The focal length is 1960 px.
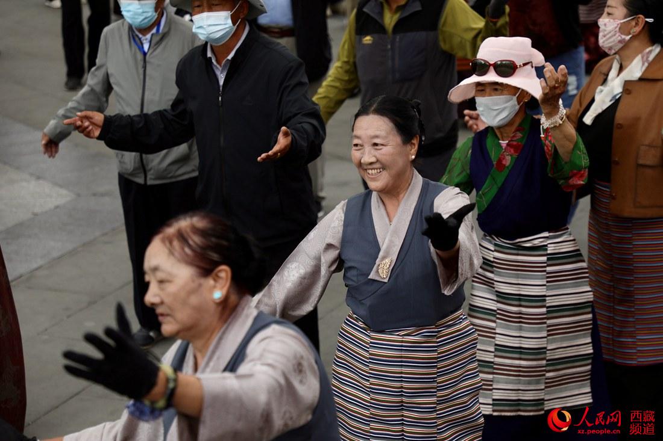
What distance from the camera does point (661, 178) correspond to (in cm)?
825

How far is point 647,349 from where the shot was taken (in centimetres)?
852

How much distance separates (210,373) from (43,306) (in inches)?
284

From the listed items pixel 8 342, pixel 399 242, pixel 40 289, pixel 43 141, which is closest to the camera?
pixel 399 242

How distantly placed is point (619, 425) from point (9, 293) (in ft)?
8.76

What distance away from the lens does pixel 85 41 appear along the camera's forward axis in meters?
21.4

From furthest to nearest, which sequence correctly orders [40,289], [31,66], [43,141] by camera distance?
[31,66] → [40,289] → [43,141]

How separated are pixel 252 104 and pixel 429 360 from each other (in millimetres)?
2224

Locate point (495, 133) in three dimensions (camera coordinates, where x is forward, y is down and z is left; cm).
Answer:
(783, -35, -66)

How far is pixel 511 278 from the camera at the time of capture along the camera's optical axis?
308 inches

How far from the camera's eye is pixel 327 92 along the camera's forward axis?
33.7 feet

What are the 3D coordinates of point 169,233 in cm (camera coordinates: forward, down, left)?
(460, 3, 38)

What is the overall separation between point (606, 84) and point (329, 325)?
2905mm

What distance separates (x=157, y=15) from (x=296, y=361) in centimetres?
569

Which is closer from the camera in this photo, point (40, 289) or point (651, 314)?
point (651, 314)

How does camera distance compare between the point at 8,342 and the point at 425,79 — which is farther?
the point at 425,79

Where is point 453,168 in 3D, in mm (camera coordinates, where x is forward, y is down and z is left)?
(8013, -212, -500)

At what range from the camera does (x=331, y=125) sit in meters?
17.9

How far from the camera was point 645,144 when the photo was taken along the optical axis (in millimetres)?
8268

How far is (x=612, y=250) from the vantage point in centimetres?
860

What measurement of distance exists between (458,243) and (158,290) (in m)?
1.90

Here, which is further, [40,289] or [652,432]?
[40,289]

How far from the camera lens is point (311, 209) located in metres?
8.78
